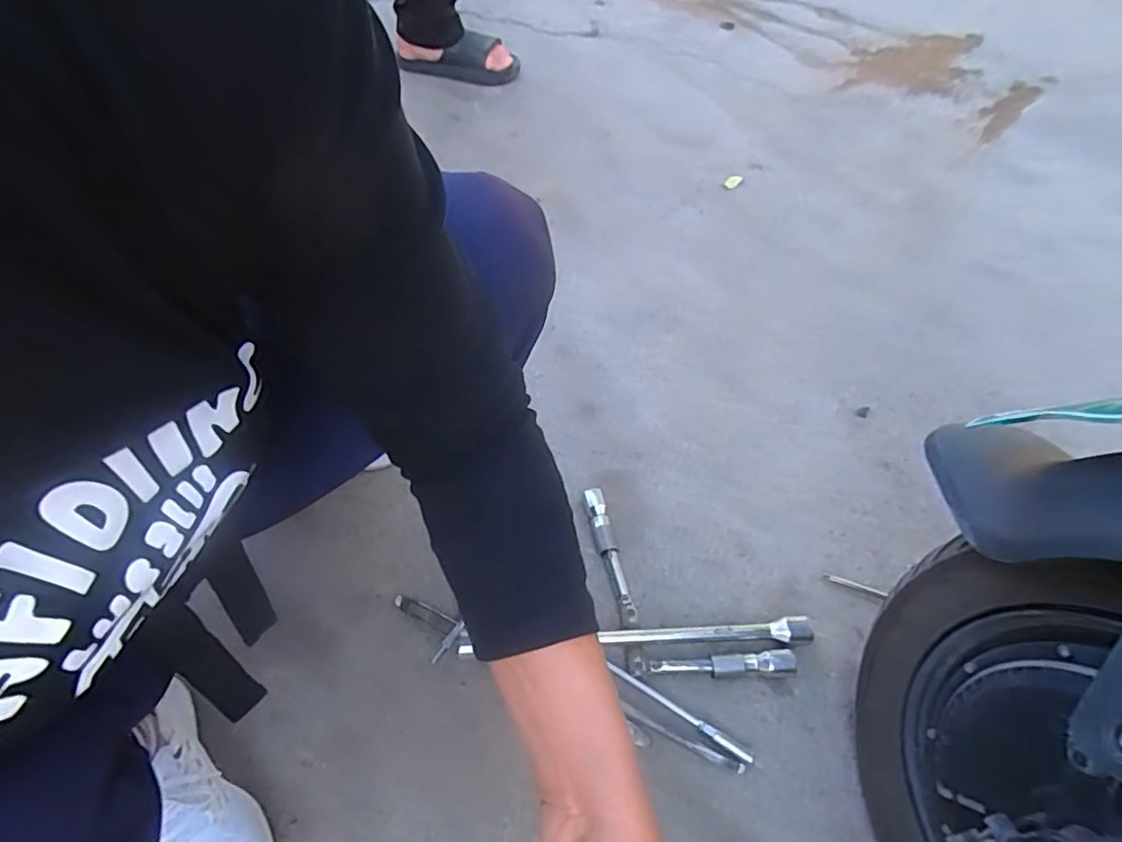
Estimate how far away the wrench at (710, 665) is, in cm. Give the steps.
Opposite edges: (647, 674), (796, 660)
Actual size across the line of sight ≈ 14.5 cm
Apparent size = √((796 − 647)² + (674 − 660)²) = 150 px
Focal length ≈ 590 px
Distance = focal length × actual size / apparent size = 590 × 14.5 / 150 = 57.0 cm
